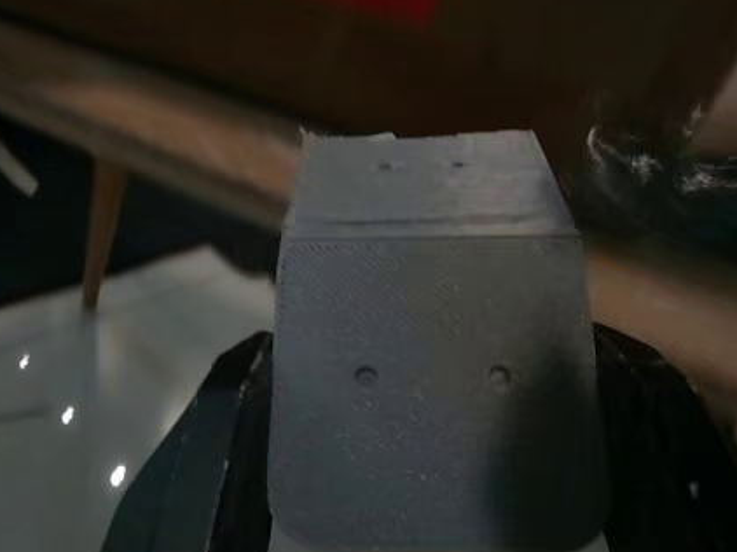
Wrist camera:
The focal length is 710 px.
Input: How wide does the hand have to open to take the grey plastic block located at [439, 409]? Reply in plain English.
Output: Just about 41 millimetres.
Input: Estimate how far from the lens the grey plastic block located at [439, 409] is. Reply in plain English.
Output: Somewhere near 91 millimetres.
